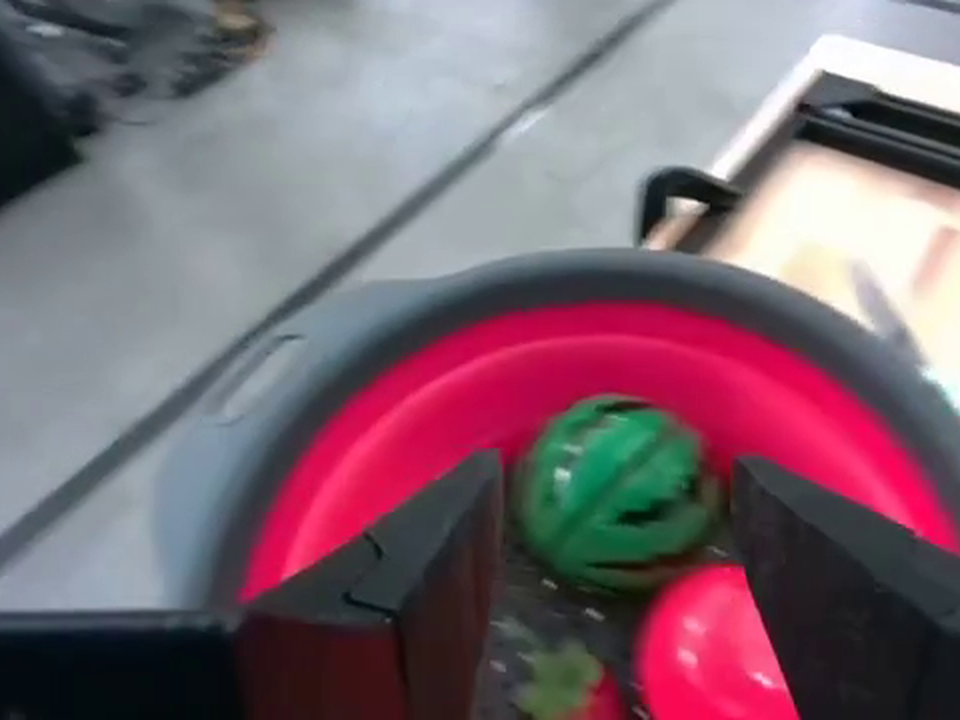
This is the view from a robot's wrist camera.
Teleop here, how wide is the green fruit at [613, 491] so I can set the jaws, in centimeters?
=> 5.7 cm
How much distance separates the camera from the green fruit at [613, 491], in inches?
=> 7.0 in
